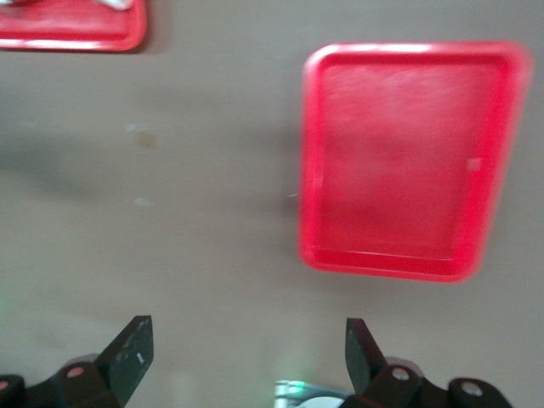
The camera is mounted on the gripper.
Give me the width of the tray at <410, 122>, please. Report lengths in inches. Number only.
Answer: 11
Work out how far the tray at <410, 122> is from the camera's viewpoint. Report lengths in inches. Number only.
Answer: 18
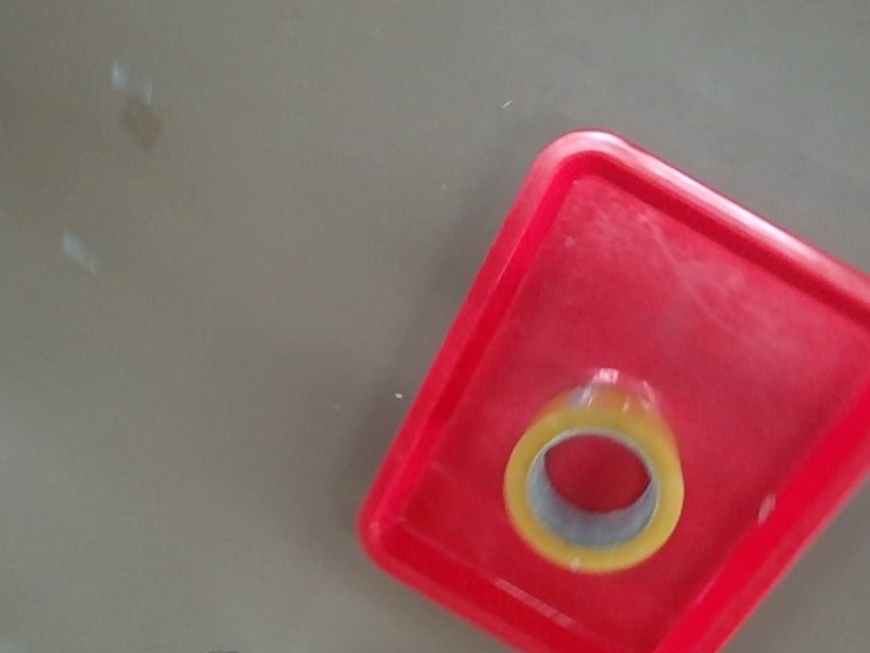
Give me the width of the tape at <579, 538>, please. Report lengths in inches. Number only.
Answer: 4
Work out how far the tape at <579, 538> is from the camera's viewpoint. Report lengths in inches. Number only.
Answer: 18
